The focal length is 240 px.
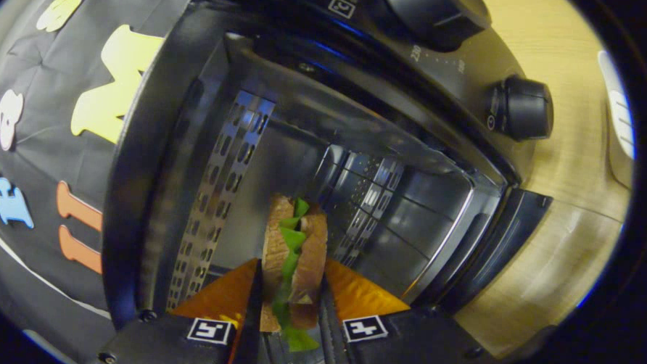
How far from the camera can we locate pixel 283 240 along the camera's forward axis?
0.11m

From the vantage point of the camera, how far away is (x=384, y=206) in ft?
0.65

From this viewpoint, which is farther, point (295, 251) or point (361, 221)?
point (361, 221)

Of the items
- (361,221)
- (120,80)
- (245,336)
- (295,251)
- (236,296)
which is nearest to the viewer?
(245,336)

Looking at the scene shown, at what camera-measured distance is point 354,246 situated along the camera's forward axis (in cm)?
20.4

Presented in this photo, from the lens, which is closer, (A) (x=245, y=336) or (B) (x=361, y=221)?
(A) (x=245, y=336)

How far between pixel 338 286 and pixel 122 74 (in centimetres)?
62.5

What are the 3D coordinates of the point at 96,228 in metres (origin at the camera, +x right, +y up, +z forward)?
(-0.570, -0.155, 0.373)

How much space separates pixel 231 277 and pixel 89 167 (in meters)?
0.58

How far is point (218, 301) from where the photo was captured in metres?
0.08

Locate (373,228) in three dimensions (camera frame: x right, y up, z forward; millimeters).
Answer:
(45, -47, 200)

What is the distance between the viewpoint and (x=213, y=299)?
8.0cm

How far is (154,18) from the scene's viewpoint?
316 millimetres

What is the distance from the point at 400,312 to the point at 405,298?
0.302ft

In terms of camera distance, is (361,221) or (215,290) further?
(361,221)

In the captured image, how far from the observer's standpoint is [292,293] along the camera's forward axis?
10.2 centimetres

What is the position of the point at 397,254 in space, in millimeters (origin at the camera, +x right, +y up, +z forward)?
(59, -64, 168)

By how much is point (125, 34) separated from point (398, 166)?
0.69 meters

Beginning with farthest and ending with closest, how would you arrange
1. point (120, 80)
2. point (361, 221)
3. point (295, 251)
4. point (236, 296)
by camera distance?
point (120, 80) > point (361, 221) > point (295, 251) > point (236, 296)

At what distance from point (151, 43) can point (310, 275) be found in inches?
24.18

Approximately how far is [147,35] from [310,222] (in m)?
0.62

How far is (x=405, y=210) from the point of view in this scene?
0.582 feet

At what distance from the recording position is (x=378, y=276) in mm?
175
